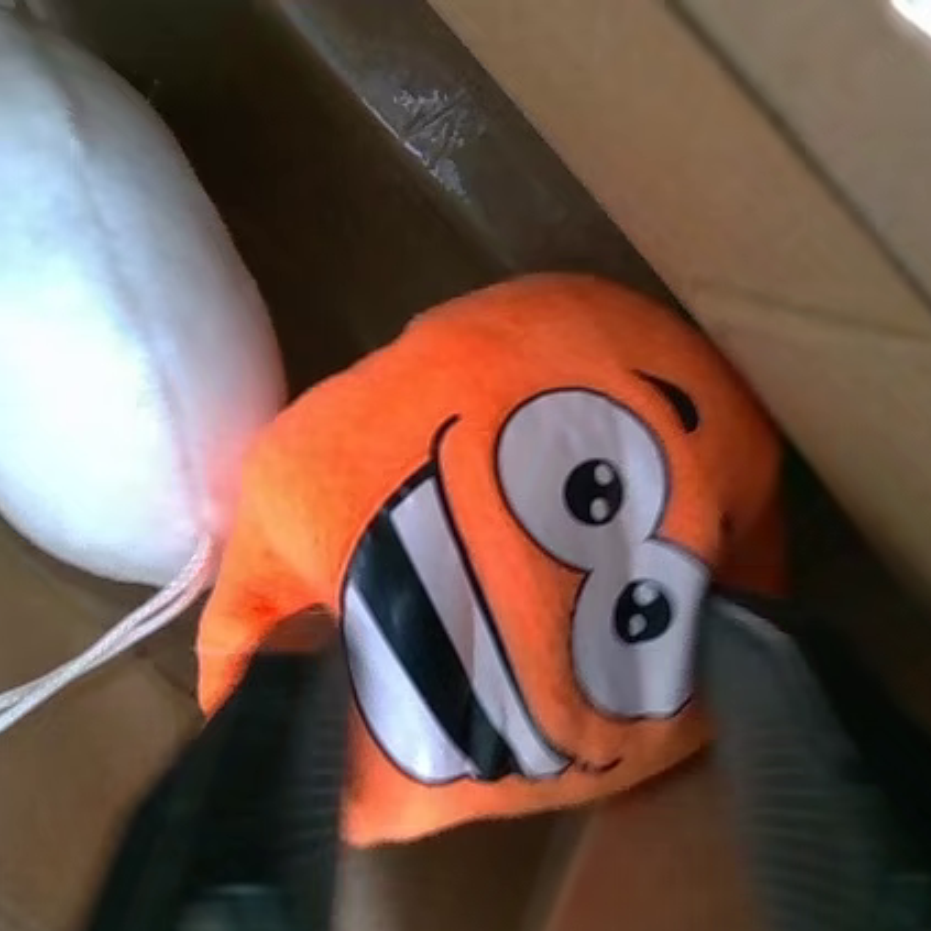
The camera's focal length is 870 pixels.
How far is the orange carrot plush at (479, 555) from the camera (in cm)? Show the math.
True size ≈ 5.9 cm
Edges: (353, 369), (635, 784)
Apparent size = sqrt((635 - 353)^2 + (784 - 369)^2) = 502 px
Depth = focal length * true size / apparent size = 870 * 5.9 / 502 = 10.2 cm
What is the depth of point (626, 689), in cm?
9.7
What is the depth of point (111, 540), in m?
0.12
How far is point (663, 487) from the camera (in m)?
0.10
